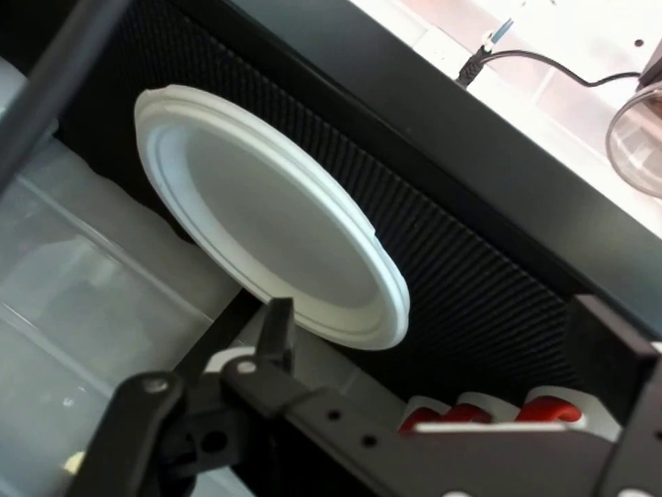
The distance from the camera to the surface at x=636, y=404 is 9 centimeters.
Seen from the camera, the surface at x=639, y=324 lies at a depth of 22 centimeters.
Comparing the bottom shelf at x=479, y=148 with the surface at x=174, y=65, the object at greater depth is the surface at x=174, y=65.
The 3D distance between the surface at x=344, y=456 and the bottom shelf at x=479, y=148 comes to 18 centimeters.
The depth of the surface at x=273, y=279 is 42 centimeters.
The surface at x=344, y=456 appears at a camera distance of 8 centimeters.
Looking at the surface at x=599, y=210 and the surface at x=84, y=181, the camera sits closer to the surface at x=599, y=210.
